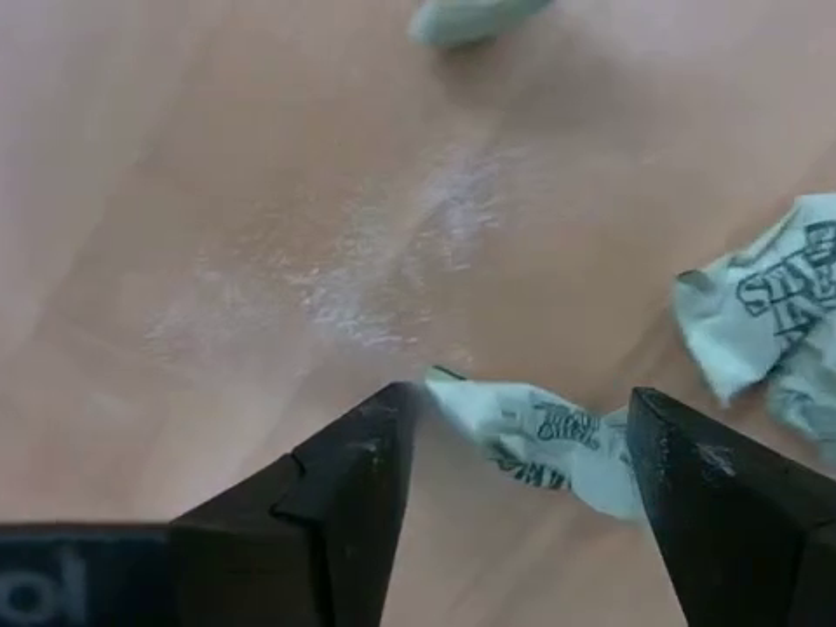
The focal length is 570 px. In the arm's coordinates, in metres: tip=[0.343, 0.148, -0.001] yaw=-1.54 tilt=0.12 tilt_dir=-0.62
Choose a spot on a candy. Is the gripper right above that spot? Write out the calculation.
Candy: at (608, 469)
Spot straight below the gripper: (530, 417)
Gap right in the picture ≈ 0.014 m
Gap up in the picture ≈ -0.007 m
Picture right, in the arm's axes = (cos(yaw), sin(yaw)) = (cos(-1.54), sin(-1.54)) = (0.031, -1.000)
Picture up, in the arm's axes = (-sin(yaw), cos(yaw)) = (1.000, 0.031)
Move = gap right · picture right + gap up · picture up = 0.014 · (0.031, -1.000) + (-0.007) · (1.000, 0.031) = (-0.007, -0.014) m
Target = tip + move = (0.343, 0.148) + (-0.007, -0.014) = (0.336, 0.134) m
Length of the move = √((-0.007)² + (-0.014)²) = 0.016 m
Lined up (within 0.02 m)? 0.016 < 0.02, so yes
